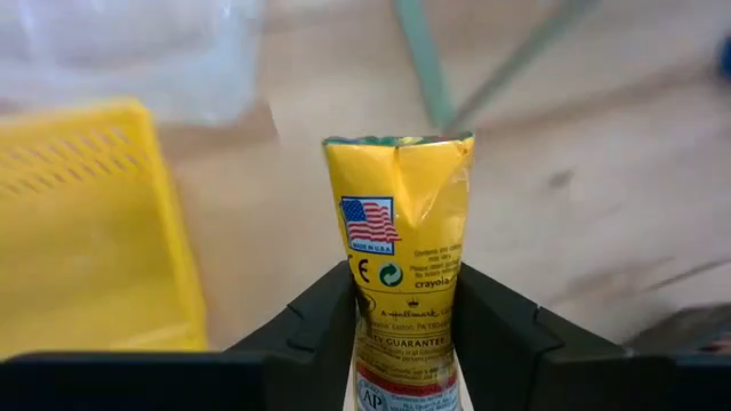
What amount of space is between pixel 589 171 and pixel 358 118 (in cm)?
15.7

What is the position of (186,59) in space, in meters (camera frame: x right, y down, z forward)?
(-0.108, -0.088, 0.217)

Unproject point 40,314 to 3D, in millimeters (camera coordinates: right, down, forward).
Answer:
(-171, 55, 190)

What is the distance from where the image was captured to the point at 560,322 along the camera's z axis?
0.223ft

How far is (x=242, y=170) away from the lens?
21.2cm

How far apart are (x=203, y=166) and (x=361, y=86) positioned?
0.105 meters

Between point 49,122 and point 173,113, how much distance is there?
0.065m

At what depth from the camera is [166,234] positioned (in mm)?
201

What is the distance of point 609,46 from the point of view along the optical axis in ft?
0.847

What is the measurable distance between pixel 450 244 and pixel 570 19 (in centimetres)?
25.2

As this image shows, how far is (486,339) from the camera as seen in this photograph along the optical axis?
0.078 m

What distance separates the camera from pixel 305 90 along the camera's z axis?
0.224 metres

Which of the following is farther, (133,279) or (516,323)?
(133,279)

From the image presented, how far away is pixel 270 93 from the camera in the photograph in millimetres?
221

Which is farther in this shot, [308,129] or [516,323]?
[308,129]

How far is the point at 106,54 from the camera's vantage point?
21.2 centimetres

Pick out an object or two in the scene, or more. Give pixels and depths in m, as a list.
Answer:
- yellow basket (81, 228): 0.197 m
- little yellow printed box (400, 217): 0.082 m
